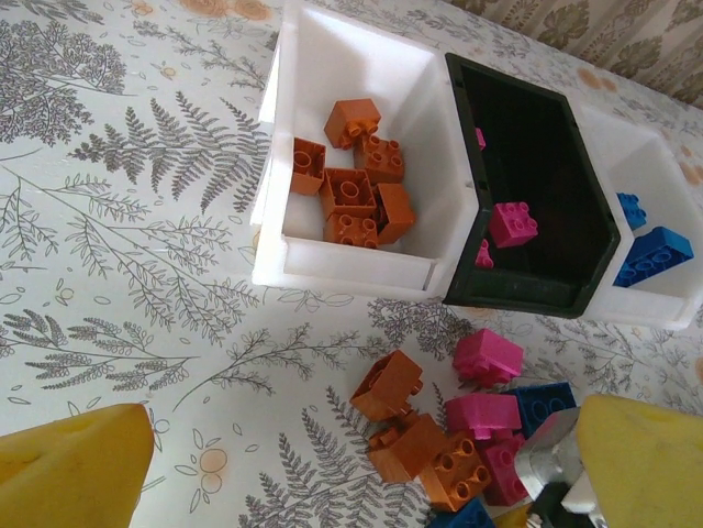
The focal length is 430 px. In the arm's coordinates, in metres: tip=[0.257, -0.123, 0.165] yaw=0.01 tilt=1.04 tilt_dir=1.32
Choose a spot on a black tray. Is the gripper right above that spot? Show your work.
Black tray: pixel (528, 297)
Spot straight below the gripper: (243, 476)
Offset right in the image ≈ 0.175 m
Offset up in the image ≈ 0.112 m
Image right, in the arm's axes = (cos(yaw), sin(yaw)) = (cos(0.01), sin(0.01)) = (1.000, 0.010)
Image up, in the arm's axes = (-sin(yaw), cos(yaw)) = (-0.010, 1.000)
Move = offset right × image right + offset up × image up = 0.175 × (1.000, 0.010) + 0.112 × (-0.010, 1.000) = (0.174, 0.114) m
Target = tip + move = (0.257, -0.123) + (0.174, 0.114) = (0.431, -0.009) m
Length of the move = √(0.174² + 0.114²) = 0.208 m
Lined up (within 0.02 m)? 0.208 ≥ 0.02, so no
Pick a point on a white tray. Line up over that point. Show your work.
White tray: pixel (289, 255)
Spot straight below the gripper: (243, 476)
Offset right in the image ≈ 0.004 m
Offset up in the image ≈ 0.105 m
Image right, in the arm's axes = (cos(yaw), sin(yaw)) = (cos(0.01), sin(0.01)) = (1.000, 0.010)
Image up, in the arm's axes = (-sin(yaw), cos(yaw)) = (-0.010, 1.000)
Move = offset right × image right + offset up × image up = 0.004 × (1.000, 0.010) + 0.105 × (-0.010, 1.000) = (0.003, 0.105) m
Target = tip + move = (0.257, -0.123) + (0.003, 0.105) = (0.260, -0.018) m
Length of the move = √(0.003² + 0.105²) = 0.105 m
Lined up before the move (within 0.02 m)? 0.105 ≥ 0.02, so no
